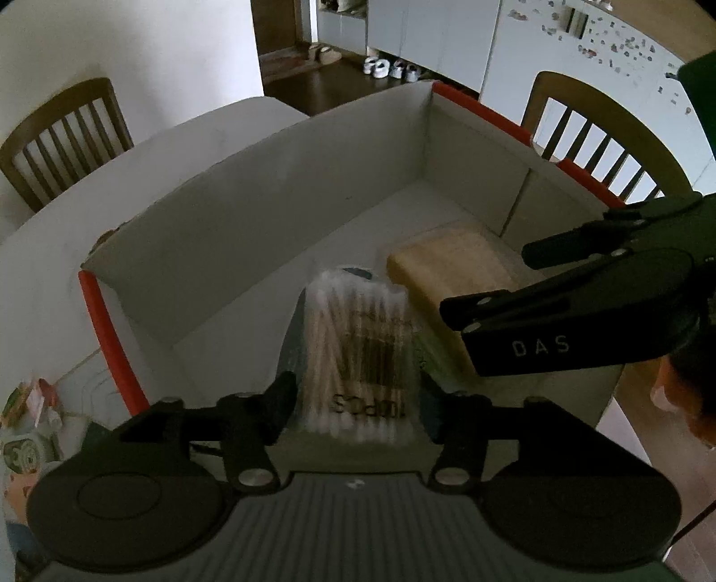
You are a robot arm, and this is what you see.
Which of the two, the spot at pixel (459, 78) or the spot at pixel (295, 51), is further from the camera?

spot at pixel (295, 51)

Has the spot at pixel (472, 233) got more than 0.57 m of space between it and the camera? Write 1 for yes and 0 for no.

0

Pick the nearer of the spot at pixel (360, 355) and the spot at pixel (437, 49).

spot at pixel (360, 355)

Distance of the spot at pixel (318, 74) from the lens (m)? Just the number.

2.0

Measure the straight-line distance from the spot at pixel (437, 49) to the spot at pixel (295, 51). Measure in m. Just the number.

1.4

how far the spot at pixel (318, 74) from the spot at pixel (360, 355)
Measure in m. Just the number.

2.5

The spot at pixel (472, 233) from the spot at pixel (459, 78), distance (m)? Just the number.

1.9

